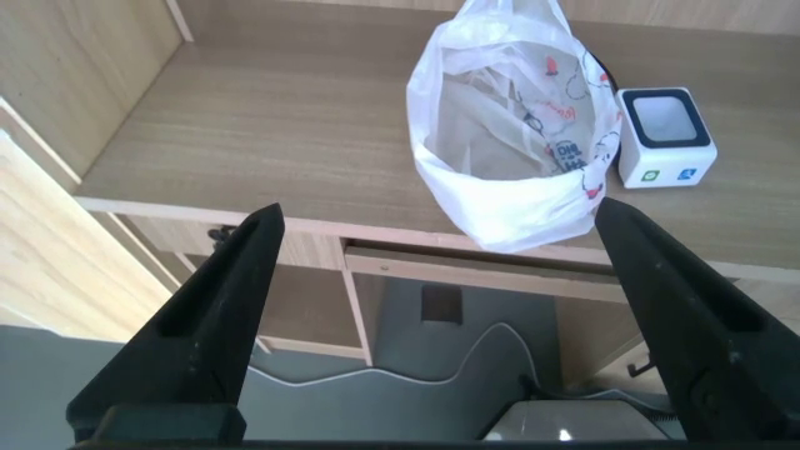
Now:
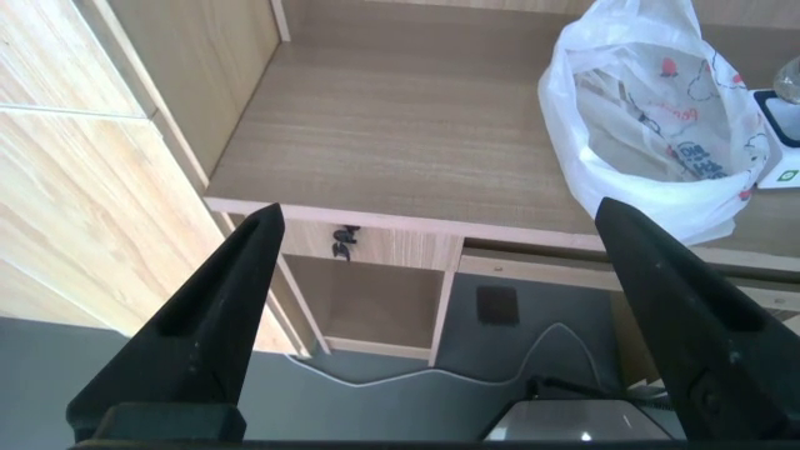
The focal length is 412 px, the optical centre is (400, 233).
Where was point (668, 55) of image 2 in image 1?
[549, 54]
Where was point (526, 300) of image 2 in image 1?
[470, 301]
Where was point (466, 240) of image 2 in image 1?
[345, 239]
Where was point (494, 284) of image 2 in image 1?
[439, 284]
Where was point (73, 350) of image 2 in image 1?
[15, 351]
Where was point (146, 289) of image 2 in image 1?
[60, 288]
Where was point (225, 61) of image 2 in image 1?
[100, 62]
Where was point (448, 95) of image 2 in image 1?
[338, 95]
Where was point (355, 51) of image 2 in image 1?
[256, 52]
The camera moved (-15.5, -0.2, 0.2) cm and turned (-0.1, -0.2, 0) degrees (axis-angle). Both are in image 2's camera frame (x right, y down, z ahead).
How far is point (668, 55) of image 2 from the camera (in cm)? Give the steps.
Match in image 1: (549, 54)
Lens distortion: small
Without the rotation = (549, 54) rotated by (0.1, 0.2, 0) degrees = (551, 53)
Disparity in x = 551 − 668 = -117 px
Pixels from centre = 551 − 400 = 151 px
Depth = (focal length × move right − pixels from centre × move ahead) / disparity = (412 × (-15.5) − 151 × 0.2) / (-117) = (-6386 − 30.2) / (-117) = -6416.2 / (-117) = 54.8 cm
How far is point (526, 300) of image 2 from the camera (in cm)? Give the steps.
Match in image 1: (470, 301)
Lens distortion: small
Without the rotation = (470, 301) rotated by (0.1, 0.2, 0) degrees = (471, 300)
Disparity in x = 471 − 526 = -55 px
Pixels from centre = 471 − 400 = 71 px
Depth = (focal length × move right − pixels from centre × move ahead) / disparity = (412 × (-15.5) − 71 × 0.2) / (-55) = (-6386 − 14.2) / (-55) = -6400.2 / (-55) = 116.4 cm
